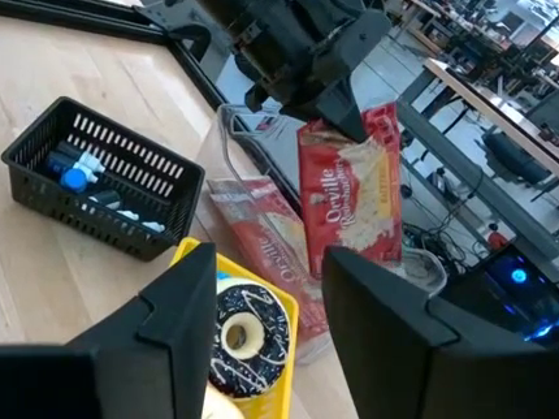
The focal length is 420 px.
[INFO] the red wrapper at (350, 198) ahead of fingertips along the approach axis (inches): 9.2
[INFO] side offset from the fingertips to the red wrapper at (350, 198) (inches; use signs: + is right): 3.7
